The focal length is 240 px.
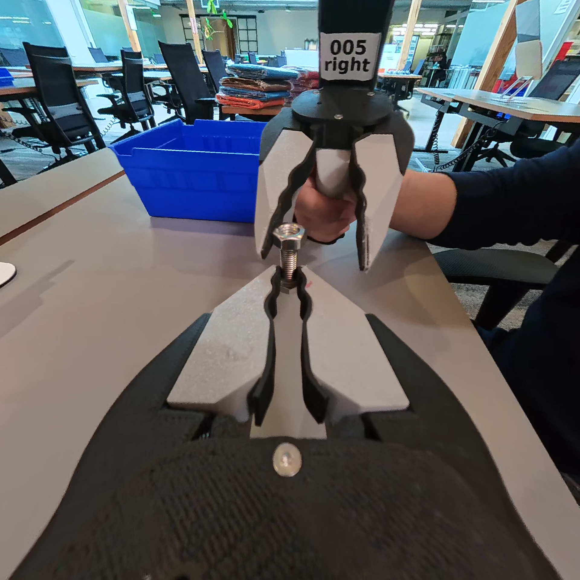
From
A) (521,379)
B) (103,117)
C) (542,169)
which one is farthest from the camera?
(103,117)

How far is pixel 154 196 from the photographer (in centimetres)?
36.3

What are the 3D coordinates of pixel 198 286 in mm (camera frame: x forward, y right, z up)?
(276, -103, 4)

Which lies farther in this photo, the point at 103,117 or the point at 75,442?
the point at 103,117

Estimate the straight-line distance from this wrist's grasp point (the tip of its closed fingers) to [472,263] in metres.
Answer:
0.41

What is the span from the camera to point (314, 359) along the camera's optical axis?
0.250 feet

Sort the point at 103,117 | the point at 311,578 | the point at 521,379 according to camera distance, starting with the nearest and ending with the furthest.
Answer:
the point at 311,578 → the point at 521,379 → the point at 103,117

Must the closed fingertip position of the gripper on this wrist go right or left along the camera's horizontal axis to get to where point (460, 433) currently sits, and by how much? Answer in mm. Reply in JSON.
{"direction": "right", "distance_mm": 41}

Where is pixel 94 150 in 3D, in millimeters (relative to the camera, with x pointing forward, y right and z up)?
(2896, -2332, 1656)

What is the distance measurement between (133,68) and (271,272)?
13.622 feet

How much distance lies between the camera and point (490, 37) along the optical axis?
12.998 ft

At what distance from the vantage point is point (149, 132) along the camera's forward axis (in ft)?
1.27

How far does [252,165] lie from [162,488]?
0.33 m

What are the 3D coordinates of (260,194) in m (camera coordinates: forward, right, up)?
(0.143, -0.017, 0.056)

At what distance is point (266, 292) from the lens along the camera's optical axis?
0.353ft

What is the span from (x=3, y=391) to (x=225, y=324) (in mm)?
227

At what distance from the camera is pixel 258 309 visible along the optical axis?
0.10 metres

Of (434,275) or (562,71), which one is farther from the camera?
(562,71)

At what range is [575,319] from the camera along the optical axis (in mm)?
254

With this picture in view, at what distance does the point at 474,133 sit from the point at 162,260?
11.079 ft

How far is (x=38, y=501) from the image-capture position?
0.460 feet

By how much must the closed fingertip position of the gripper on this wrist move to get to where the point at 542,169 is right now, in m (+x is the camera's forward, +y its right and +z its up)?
(0.116, 0.280, 0.119)

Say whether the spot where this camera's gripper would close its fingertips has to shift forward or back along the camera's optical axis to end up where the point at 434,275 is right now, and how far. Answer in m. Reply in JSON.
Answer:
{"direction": "forward", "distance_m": 0.147}

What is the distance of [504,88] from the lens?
306.5 centimetres

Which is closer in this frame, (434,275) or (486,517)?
(486,517)

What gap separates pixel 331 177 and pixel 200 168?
21.3cm

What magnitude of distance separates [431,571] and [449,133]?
5.39m
